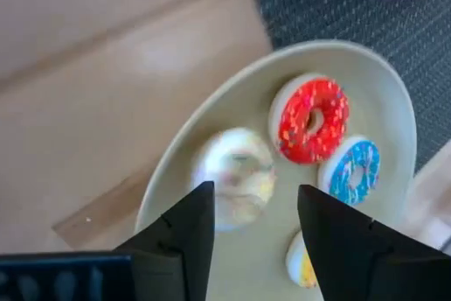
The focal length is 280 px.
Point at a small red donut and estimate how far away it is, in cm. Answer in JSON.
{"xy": [313, 142], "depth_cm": 14.3}
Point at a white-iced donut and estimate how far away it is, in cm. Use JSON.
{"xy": [233, 162], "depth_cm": 12.4}
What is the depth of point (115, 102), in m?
0.106
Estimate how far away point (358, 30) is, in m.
0.142
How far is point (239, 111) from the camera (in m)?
0.131
